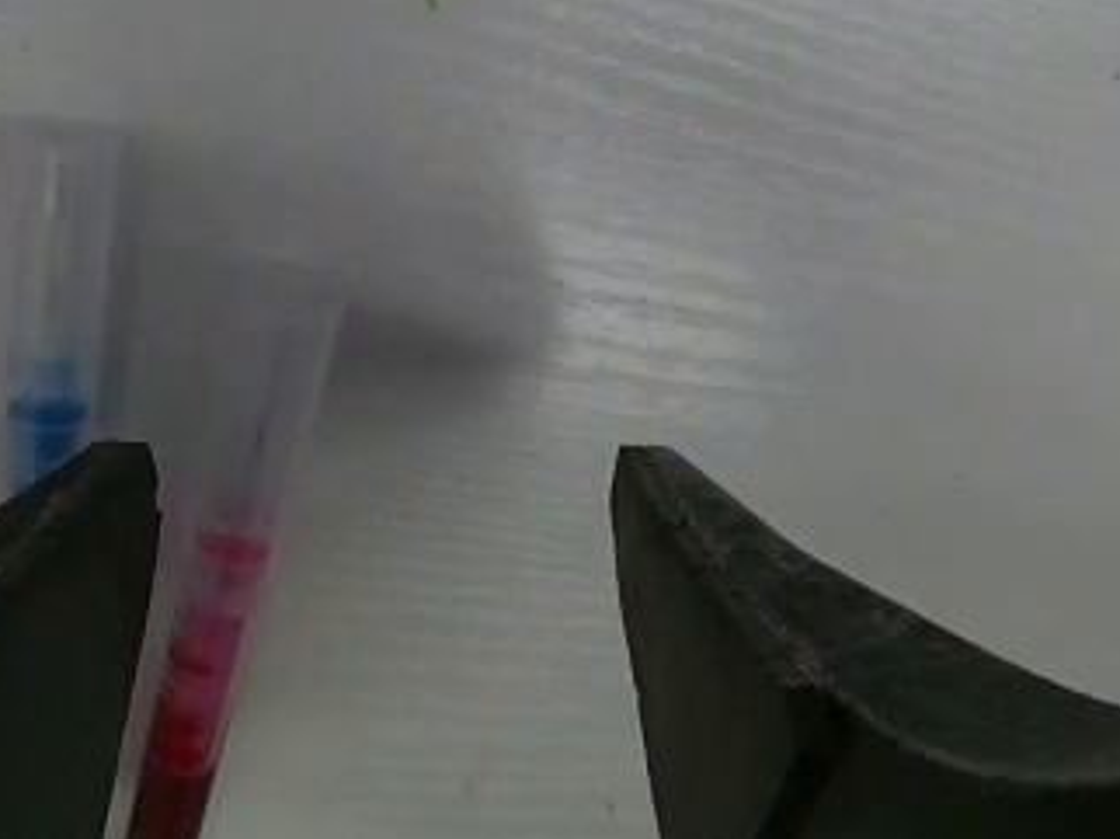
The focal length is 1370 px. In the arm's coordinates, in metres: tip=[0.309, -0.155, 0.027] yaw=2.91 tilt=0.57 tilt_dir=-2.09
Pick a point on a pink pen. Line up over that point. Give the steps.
Pink pen: pixel (290, 322)
Where the gripper would land: (362, 413)
Error right in the image ≈ -0.008 m
Error up in the image ≈ 0.012 m
Image right, in the arm's axes = (cos(yaw), sin(yaw)) = (cos(2.91), sin(2.91)) = (-0.973, 0.230)
Image up, in the arm's axes = (-sin(yaw), cos(yaw)) = (-0.230, -0.973)
Move = error right × image right + error up × image up = -0.008 × (-0.973, 0.230) + 0.012 × (-0.230, -0.973) = (0.005, -0.014) m
Goal = tip + move = (0.309, -0.155) + (0.005, -0.014) = (0.314, -0.169) m
Length of the move = √(0.005² + (-0.014)²) = 0.015 m
Already lined up (within 0.02 m)? 0.015 < 0.02, so yes
